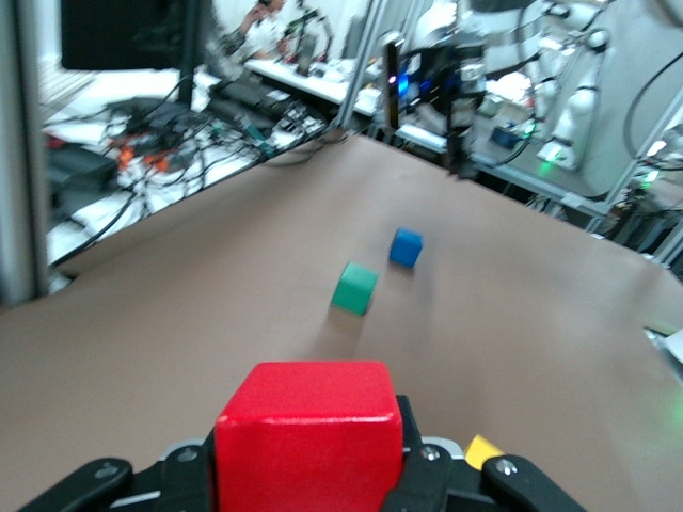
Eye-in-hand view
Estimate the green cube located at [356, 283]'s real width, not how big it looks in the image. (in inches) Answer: 2.0 inches
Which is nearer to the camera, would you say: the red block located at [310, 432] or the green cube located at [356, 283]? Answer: the red block
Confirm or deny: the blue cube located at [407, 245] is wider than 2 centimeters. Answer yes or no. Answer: yes
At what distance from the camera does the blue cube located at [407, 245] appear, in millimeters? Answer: 757 millimeters
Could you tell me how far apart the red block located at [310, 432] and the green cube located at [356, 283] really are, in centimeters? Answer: 47.3 centimeters
